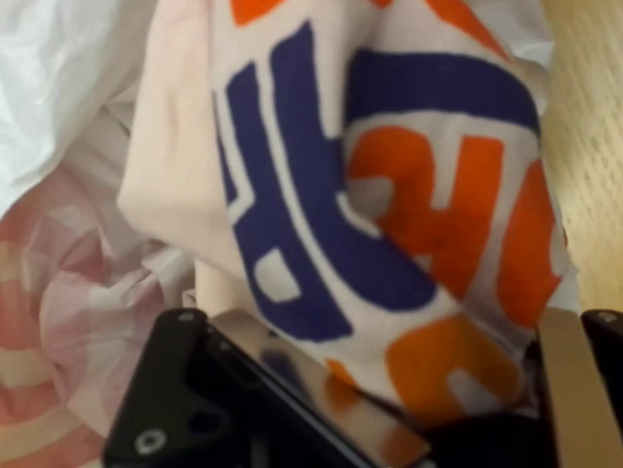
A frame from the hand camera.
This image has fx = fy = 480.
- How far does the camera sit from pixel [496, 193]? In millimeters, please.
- about 93 mm
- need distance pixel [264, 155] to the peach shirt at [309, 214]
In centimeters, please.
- about 1.4 cm
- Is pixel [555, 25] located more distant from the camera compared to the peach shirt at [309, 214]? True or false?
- true
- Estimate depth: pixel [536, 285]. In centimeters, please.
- about 10.3 cm
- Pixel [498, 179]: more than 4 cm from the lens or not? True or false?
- true
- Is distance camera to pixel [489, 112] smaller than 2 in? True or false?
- false
